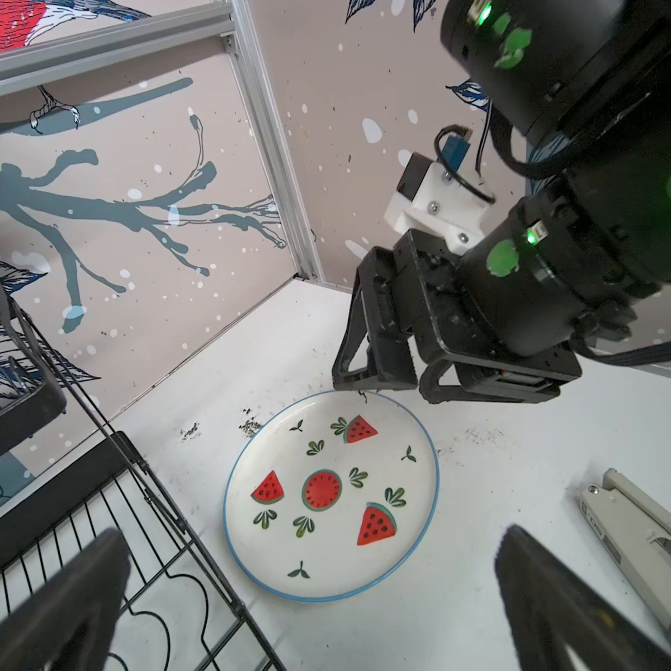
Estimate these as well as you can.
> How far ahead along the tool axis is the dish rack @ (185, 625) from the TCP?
about 11.1 cm
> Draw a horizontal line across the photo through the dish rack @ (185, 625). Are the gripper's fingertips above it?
yes
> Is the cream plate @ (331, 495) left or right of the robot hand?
right
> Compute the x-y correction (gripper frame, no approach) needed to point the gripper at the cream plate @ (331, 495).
right: 2.4 cm; down: 20.3 cm
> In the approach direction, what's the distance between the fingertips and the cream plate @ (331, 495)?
about 19.0 cm
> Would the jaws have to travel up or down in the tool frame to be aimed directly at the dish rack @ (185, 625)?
down
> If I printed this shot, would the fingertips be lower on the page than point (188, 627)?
no
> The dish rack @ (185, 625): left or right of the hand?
left
